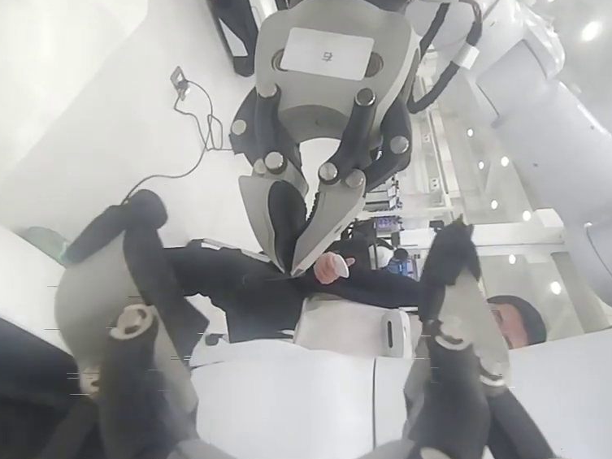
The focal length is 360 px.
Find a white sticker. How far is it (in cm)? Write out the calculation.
Location: (324, 54)
Edges: (284, 48), (368, 59)
Size in the image = √((368 − 284)² + (59 − 48)²) = 85 px
Real size ≈ 3.9 cm
Distance = focal length × real size ÷ size in the image = 360 × 3.9 ÷ 85 = 16.5 cm
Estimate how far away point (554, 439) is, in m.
0.270
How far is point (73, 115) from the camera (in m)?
1.119
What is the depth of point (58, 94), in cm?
32.1
